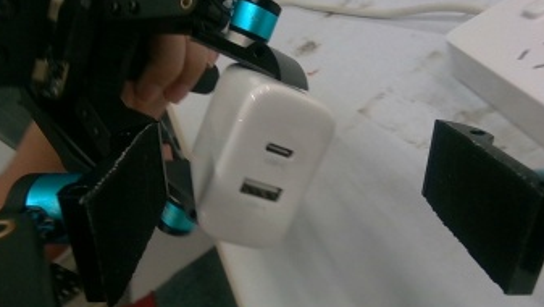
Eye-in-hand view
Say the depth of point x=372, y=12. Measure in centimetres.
35.3 centimetres

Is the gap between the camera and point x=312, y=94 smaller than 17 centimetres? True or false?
false

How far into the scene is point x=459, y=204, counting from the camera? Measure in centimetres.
9.6 centimetres

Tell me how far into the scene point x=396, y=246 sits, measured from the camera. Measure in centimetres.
18.0 centimetres

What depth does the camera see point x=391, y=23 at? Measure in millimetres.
327 millimetres

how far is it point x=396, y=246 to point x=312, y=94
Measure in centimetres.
17.3 centimetres

